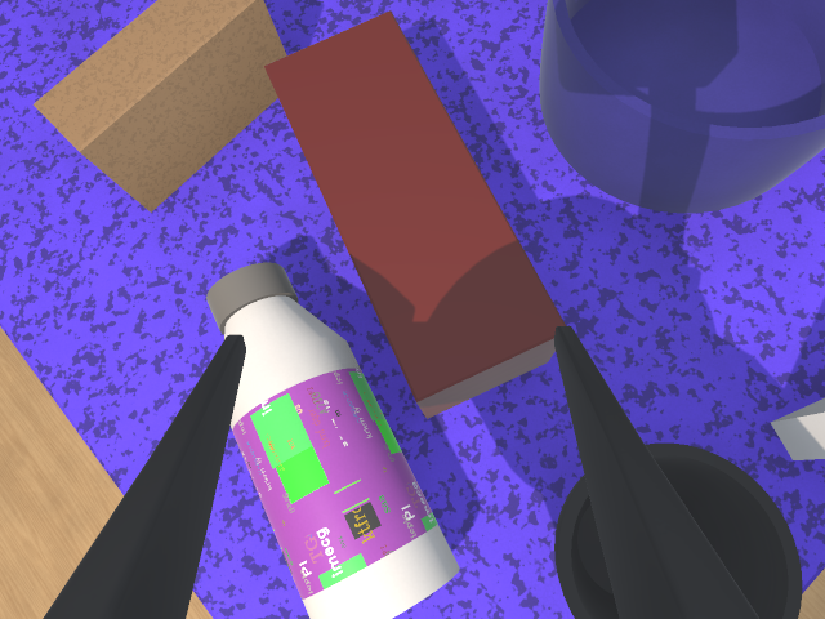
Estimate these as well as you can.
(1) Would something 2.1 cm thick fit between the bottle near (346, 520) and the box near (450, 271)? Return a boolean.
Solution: false
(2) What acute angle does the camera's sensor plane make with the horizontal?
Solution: approx. 17°
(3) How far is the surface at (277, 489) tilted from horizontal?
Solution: approx. 33°
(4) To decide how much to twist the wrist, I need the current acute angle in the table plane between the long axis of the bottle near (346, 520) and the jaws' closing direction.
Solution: approx. 64°
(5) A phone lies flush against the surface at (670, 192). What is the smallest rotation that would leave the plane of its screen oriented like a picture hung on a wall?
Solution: approx. 4°
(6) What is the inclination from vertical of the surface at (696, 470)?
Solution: approx. 6°
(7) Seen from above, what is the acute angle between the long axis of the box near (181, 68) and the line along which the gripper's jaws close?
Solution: approx. 44°
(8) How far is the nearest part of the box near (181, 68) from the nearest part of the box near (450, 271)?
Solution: approx. 2.4 cm
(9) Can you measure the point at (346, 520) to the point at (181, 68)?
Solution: approx. 17.1 cm
